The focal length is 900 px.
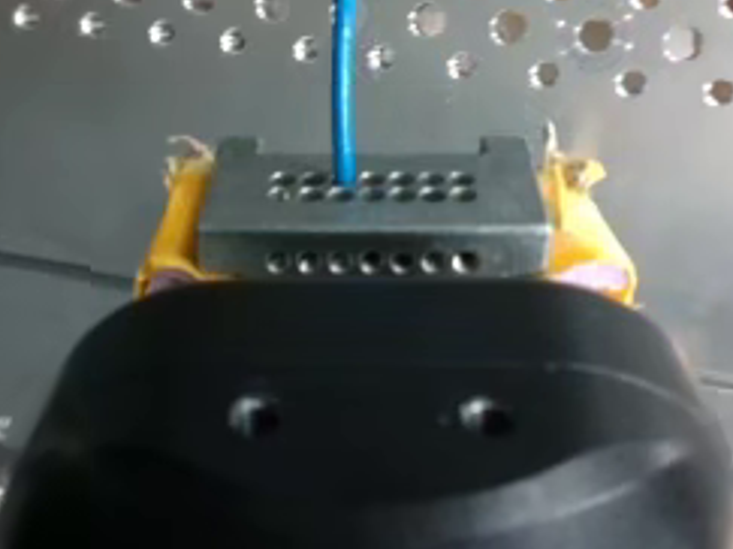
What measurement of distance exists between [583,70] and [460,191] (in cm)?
10.7

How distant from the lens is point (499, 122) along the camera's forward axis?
22.5 centimetres

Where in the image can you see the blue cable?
[348,28]

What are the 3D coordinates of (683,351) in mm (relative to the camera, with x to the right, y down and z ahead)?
(79, 19, 230)

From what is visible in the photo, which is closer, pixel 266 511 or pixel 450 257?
pixel 266 511

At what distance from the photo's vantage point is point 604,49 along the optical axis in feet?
0.709

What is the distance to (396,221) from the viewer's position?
0.392 ft

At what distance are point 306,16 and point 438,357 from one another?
16.4cm

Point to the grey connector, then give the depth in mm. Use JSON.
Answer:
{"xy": [369, 194], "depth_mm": 126}

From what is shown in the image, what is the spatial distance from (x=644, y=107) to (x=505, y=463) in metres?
0.165

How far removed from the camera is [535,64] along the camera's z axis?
0.722ft

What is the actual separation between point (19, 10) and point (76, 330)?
9.2cm

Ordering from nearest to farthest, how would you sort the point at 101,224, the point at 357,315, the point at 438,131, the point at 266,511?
the point at 266,511 < the point at 357,315 < the point at 438,131 < the point at 101,224

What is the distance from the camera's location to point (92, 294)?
262mm

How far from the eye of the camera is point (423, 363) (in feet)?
0.271

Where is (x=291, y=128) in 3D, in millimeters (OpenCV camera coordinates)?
(-20, -39, 237)

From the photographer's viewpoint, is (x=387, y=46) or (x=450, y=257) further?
(x=387, y=46)

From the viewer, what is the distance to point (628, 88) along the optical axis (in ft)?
0.716

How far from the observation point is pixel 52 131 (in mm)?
252
